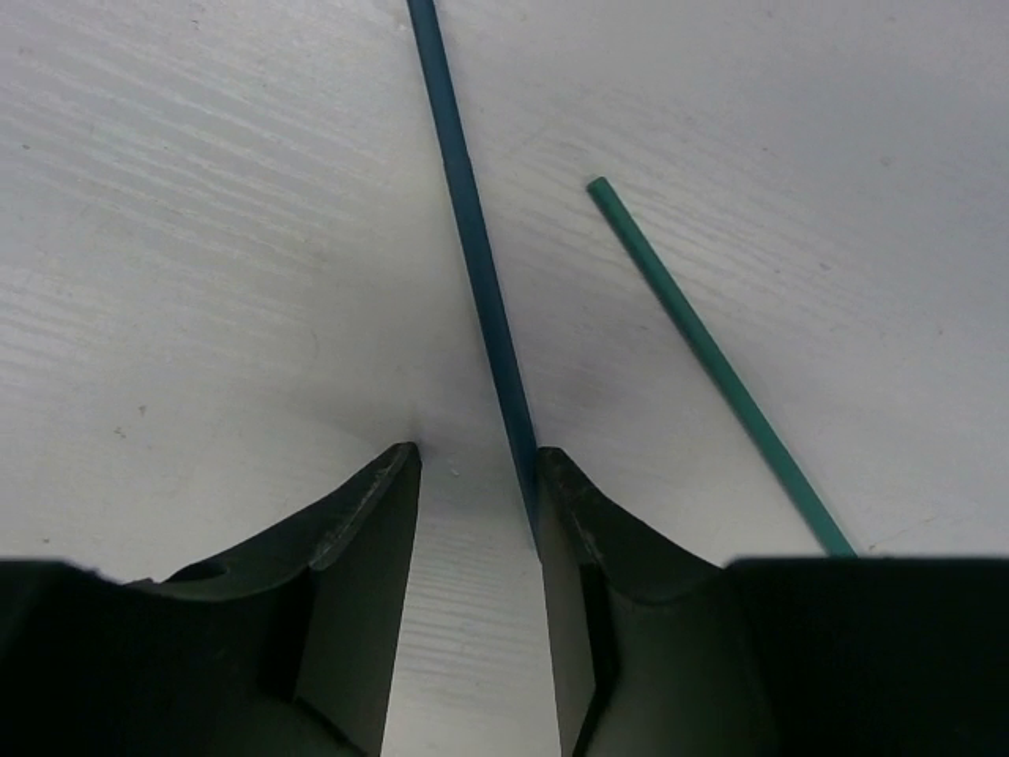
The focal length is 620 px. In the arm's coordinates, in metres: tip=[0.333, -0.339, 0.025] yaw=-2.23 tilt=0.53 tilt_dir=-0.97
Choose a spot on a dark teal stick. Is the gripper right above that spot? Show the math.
Dark teal stick: pixel (473, 268)
Where the gripper would land: (473, 451)
Error right in the image ≈ 0.001 m
Error up in the image ≈ 0.045 m
Image right, in the arm's axes = (cos(yaw), sin(yaw)) = (cos(-2.23), sin(-2.23)) = (-0.612, -0.790)
Image up, in the arm's axes = (-sin(yaw), cos(yaw)) = (0.790, -0.612)
Move = error right × image right + error up × image up = 0.001 × (-0.612, -0.790) + 0.045 × (0.790, -0.612) = (0.035, -0.028) m
Target = tip + move = (0.333, -0.339) + (0.035, -0.028) = (0.368, -0.367) m
Distance to move = √(0.035² + (-0.028)²) = 0.045 m
Lined up (within 0.02 m)? 0.045 ≥ 0.02, so no
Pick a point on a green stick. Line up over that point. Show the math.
Green stick: pixel (718, 371)
Where the gripper would land: (473, 451)
Error right in the image ≈ 0.060 m
Error up in the image ≈ 0.019 m
Image right, in the arm's axes = (cos(yaw), sin(yaw)) = (cos(-2.23), sin(-2.23)) = (-0.612, -0.790)
Image up, in the arm's axes = (-sin(yaw), cos(yaw)) = (0.790, -0.612)
Move = error right × image right + error up × image up = 0.060 × (-0.612, -0.790) + 0.019 × (0.790, -0.612) = (-0.022, -0.059) m
Target = tip + move = (0.333, -0.339) + (-0.022, -0.059) = (0.311, -0.398) m
Distance to move = √((-0.022)² + (-0.059)²) = 0.063 m
Lined up before the move (within 0.02 m)? 0.063 ≥ 0.02, so no
